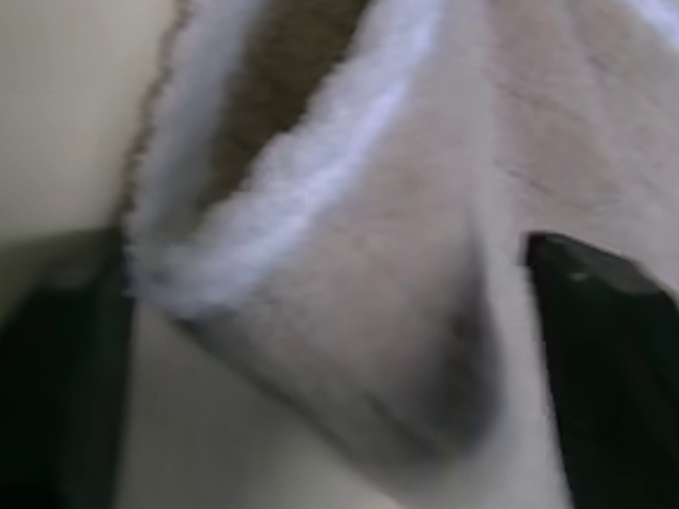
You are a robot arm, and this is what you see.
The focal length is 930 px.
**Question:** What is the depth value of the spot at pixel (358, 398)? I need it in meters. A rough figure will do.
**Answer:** 0.14

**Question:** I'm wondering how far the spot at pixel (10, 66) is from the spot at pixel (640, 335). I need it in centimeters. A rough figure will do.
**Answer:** 8

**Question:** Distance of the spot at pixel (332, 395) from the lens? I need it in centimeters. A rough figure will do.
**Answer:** 14

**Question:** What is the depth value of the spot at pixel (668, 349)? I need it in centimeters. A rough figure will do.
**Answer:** 10

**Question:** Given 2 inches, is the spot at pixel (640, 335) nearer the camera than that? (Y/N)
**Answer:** N

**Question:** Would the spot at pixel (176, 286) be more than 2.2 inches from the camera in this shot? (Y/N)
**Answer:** Y

